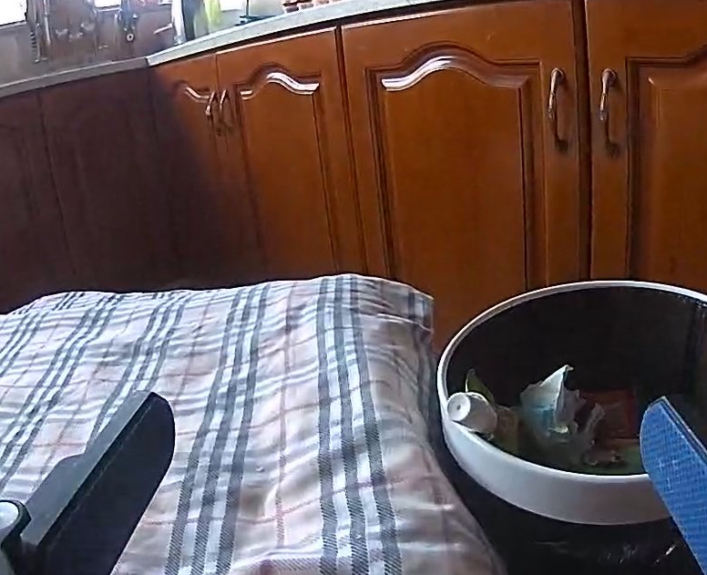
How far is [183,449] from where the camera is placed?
309 mm

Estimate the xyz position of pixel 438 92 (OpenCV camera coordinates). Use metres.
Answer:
(0.127, -0.295, 0.809)

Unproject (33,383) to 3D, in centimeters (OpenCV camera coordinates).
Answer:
(-25.9, 8.2, 39.8)

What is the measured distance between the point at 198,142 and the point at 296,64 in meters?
0.518

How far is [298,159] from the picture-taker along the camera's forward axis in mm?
1129

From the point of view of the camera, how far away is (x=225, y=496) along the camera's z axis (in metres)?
0.274

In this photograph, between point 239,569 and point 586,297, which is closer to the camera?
point 239,569

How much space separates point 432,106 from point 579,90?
0.254 metres

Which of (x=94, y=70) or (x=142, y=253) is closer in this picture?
(x=94, y=70)

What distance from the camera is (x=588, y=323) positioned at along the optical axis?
382 millimetres

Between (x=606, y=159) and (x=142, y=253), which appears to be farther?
(x=142, y=253)

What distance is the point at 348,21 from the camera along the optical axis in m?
0.889

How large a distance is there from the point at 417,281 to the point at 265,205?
0.467 metres

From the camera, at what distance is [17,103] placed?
132.5 cm

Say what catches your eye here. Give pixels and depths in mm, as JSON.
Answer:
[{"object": "small bottle", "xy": [473, 412], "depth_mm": 254}]

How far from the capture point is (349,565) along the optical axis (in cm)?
20.9

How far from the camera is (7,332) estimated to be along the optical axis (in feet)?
1.595

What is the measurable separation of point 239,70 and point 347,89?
1.214 ft
